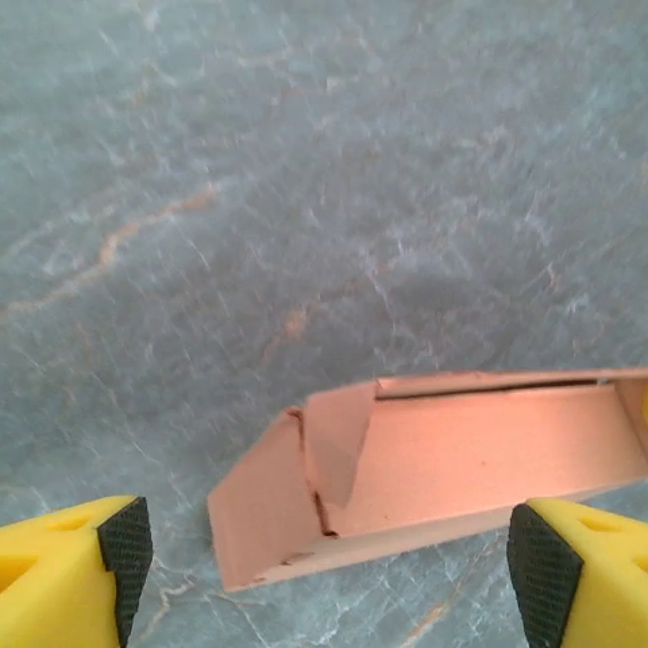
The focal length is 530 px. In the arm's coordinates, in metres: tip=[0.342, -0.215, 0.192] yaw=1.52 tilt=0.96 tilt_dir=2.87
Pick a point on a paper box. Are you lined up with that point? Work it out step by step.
Paper box: pixel (467, 459)
Going straight down, the gripper lands at: (240, 561)
Gap right in the picture ≈ 0.058 m
Gap up in the picture ≈ 0.026 m
Picture right, in the arm's axes = (cos(yaw), sin(yaw)) = (cos(1.52), sin(1.52)) = (0.051, 0.999)
Picture up, in the arm's axes = (-sin(yaw), cos(yaw)) = (-0.999, 0.051)
Move = gap right × picture right + gap up × picture up = 0.058 × (0.051, 0.999) + 0.026 × (-0.999, 0.051) = (-0.023, 0.059) m
Target = tip + move = (0.342, -0.215) + (-0.023, 0.059) = (0.319, -0.156) m
Length of the move = √((-0.023)² + 0.059²) = 0.063 m
Lined up (within 0.02 m)? 0.063 ≥ 0.02, so no
